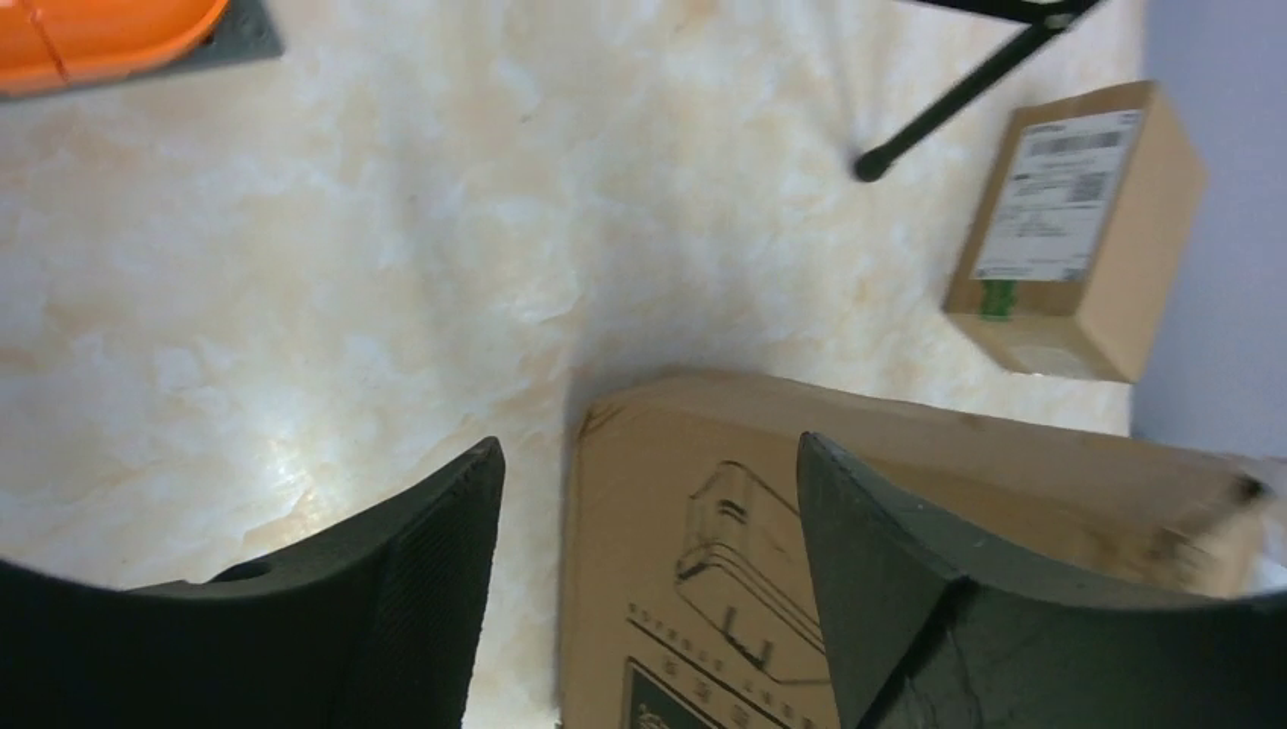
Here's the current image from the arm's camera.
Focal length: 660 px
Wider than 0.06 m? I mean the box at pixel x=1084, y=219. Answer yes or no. Yes
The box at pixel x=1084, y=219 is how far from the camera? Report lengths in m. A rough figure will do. About 0.43 m
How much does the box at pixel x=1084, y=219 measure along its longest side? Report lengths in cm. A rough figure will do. About 21 cm
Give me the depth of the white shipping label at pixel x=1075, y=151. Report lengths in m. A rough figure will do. About 0.46 m
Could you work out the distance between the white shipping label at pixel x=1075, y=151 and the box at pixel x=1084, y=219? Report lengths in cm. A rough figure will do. About 6 cm
